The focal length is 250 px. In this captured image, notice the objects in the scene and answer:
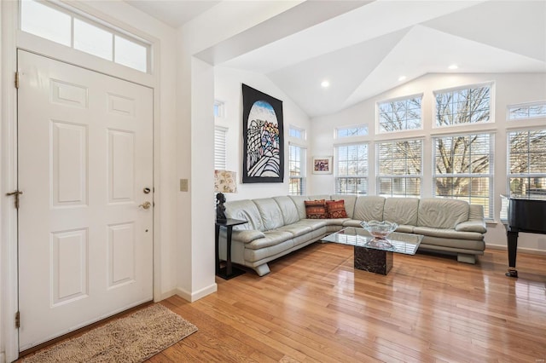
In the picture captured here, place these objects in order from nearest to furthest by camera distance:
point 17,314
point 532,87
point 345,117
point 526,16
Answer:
point 17,314 → point 526,16 → point 532,87 → point 345,117

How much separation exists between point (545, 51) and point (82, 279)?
239 inches

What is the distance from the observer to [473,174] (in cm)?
459

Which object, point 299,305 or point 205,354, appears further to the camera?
point 299,305

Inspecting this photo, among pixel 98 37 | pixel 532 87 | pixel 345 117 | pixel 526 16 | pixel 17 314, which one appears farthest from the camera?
pixel 345 117

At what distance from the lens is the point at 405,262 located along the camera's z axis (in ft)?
12.1

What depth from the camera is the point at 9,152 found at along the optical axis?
1.65 metres

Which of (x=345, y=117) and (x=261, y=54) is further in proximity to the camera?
(x=345, y=117)

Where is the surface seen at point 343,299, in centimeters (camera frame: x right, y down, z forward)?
(72, 121, 251)

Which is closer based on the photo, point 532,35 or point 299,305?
point 299,305

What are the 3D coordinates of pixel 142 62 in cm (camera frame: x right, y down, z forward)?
(-129, -117, 241)

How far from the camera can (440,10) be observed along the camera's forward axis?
9.80ft

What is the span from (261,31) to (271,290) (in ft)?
8.36

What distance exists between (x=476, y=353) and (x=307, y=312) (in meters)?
1.24

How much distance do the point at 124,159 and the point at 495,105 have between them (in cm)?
582

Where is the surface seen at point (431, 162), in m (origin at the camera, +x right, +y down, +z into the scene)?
(3.19, -0.39, 4.94)

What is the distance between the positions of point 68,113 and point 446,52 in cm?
512

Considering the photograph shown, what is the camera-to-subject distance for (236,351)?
1759 millimetres

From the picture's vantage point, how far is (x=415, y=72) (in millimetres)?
4766

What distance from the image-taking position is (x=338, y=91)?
5.23m

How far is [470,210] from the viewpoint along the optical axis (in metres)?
4.23

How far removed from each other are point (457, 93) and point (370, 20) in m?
2.90

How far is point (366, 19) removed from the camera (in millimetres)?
3018
